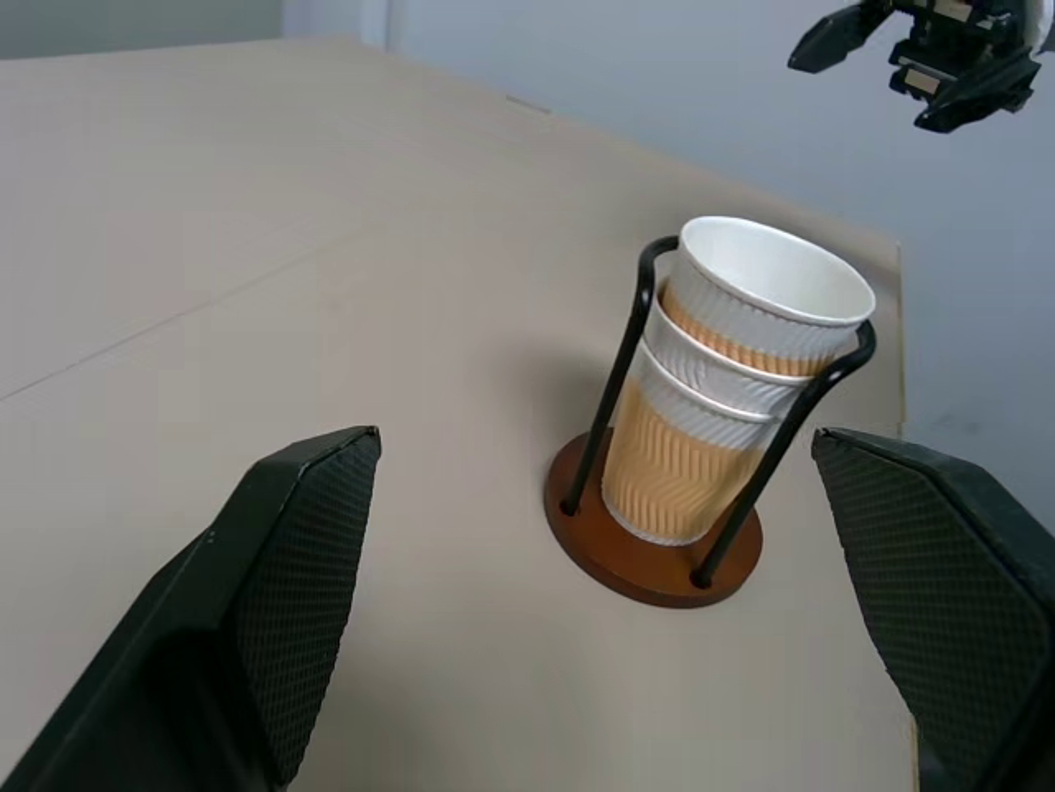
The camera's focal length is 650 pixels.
(1) Tell me the width of the cup at (683, 452) in the real world.
1: 10.5 cm
2: 5.7 cm
Solution: 2
(2) How far is the cup at (683, 452) from me, looking through this camera?
1: 12.1 cm
2: 25.1 cm
Solution: 2
